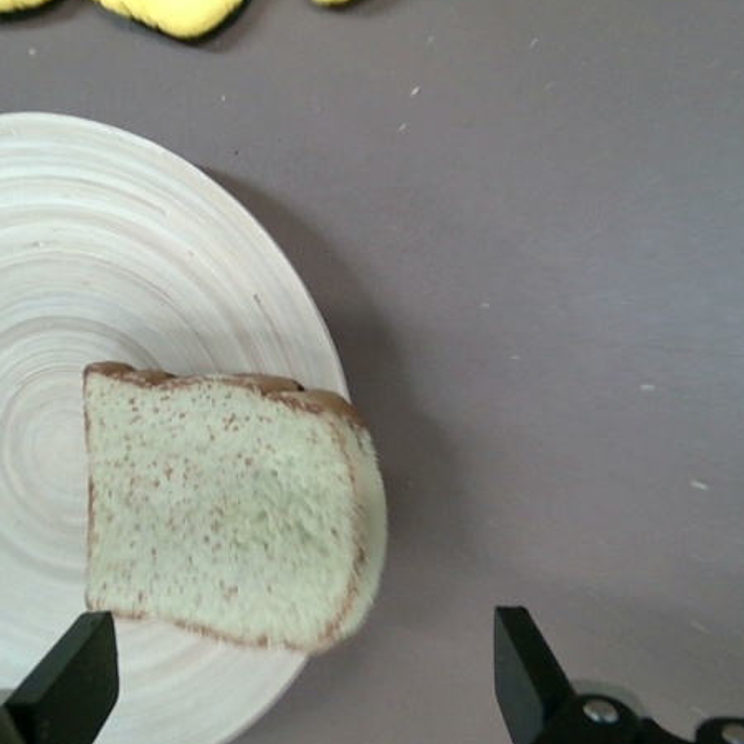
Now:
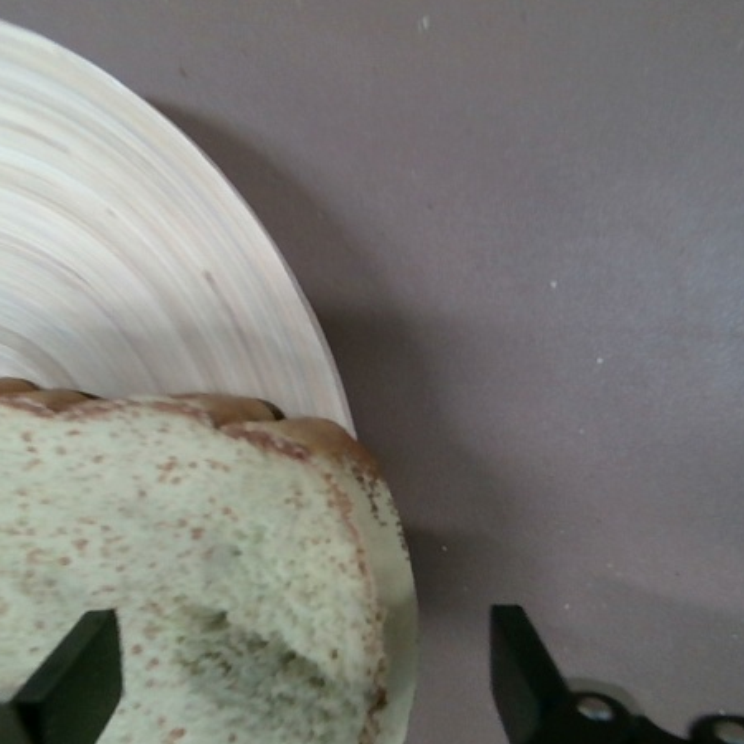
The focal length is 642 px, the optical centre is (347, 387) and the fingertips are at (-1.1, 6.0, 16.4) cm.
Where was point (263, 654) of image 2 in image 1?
[289, 535]
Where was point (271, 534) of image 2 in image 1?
[297, 460]
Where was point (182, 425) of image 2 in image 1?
[240, 393]
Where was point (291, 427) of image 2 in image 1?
[310, 395]
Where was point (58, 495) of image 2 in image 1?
[153, 439]
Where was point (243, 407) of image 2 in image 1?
[279, 383]
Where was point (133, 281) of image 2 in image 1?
[203, 299]
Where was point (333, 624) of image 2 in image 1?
[333, 513]
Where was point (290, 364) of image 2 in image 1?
[309, 355]
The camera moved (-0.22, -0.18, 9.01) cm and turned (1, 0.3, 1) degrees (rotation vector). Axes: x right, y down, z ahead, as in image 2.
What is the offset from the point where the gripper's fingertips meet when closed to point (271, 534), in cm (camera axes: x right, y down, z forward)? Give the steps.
Match in image 1: (297, 460)
Lens distortion: small
Without the rotation = (297, 460) rotated by (-1, -0.3, -1) degrees = (295, 472)
Shift in y = 472 − 534 = -62 px
Pixels from centre = 472 − 387 = 85 px
Depth = (focal length × move down − pixels from centre × move ahead) / shift = (642 × (-0.18) − 85 × 9.01) / (-62) = (-115.56 − 765.85) / (-62) = -881.41 / (-62) = 14.2 cm
Right of the camera = (x − centre x) × depth / focal length = (271 − 347) × 14.2 / 642 = -1.7 cm
Down from the camera = (y − centre y) × depth / focal length = (534 − 387) × 14.2 / 642 = 3.3 cm
From the fingertips = (right, down, depth) − fingertips = (-1.7, 3.3, 14.2) − (-1.1, 6.0, 16.4) = (-0.6, -2.7, -2.2) cm
Would closing now pinch that exact spot? no
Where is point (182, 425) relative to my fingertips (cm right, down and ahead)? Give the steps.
Match in image 1: (240, 393)
Lens distortion: small
Without the rotation = (240, 393) rotated by (-1, -0.3, -1) degrees = (237, 406)
Shift in x = 237 − 182 = 55 px
Pixels from centre = 237 − 347 = -110 px
Depth = (focal length × move right − pixels from centre × move ahead) / shift = (642 × (-0.22) − (-110) × 9.01) / 55 = (-141.24 − (-991.1)) / 55 = 849.86 / 55 = 15.5 cm
Right of the camera = (x − centre x) × depth / focal length = (182 − 347) × 15.5 / 642 = -4.0 cm
Down from the camera = (y − centre y) × depth / focal length = (425 − 387) × 15.5 / 642 = 0.9 cm
From the fingertips = (right, down, depth) − fingertips = (-4.0, 0.9, 15.5) − (-1.1, 6.0, 16.4) = (-2.9, -5.1, -0.9) cm
Would closing now pinch that exact spot? no
